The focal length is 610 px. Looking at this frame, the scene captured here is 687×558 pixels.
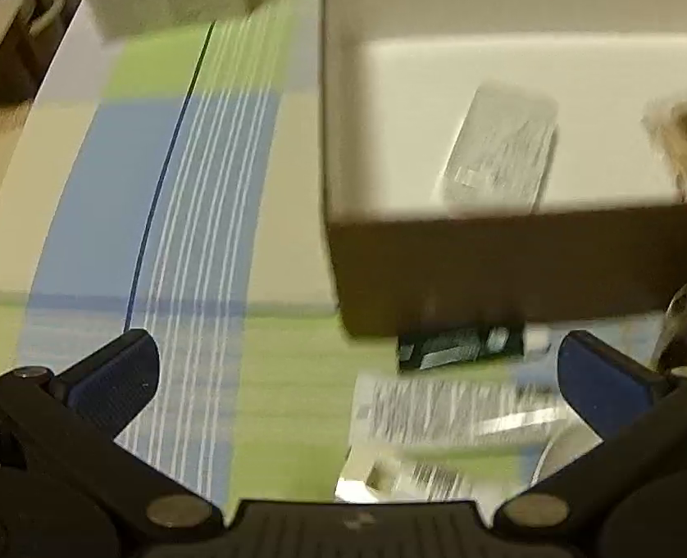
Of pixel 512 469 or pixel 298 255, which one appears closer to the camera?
pixel 512 469

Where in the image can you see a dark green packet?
(457, 343)

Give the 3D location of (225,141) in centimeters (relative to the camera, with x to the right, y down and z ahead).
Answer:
(-8.1, -9.3, 40.7)

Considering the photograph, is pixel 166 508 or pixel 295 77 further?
pixel 295 77

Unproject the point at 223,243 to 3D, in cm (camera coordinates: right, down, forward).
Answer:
(-7.4, -2.1, 36.9)

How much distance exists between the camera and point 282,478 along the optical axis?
0.985 feet

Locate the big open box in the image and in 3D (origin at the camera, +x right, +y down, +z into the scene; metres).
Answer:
[599,240], at (0.109, -0.014, 0.245)

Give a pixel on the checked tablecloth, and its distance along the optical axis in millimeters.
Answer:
(171, 173), 398 millimeters

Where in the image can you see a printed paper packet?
[444,406]

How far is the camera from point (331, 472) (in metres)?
0.30

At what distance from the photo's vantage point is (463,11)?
1.355 ft

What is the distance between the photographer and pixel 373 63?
43.3 centimetres

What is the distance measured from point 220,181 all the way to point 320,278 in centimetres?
9.9

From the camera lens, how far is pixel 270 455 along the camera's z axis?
12.07 inches

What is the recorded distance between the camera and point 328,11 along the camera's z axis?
0.30 metres

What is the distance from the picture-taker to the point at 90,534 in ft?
0.19

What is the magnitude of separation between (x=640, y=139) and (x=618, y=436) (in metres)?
0.37

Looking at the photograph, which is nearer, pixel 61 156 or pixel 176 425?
pixel 176 425

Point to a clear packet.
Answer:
(500, 149)

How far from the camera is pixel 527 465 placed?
0.29 meters

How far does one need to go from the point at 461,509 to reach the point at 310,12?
18.74 inches

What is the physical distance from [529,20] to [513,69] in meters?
0.04
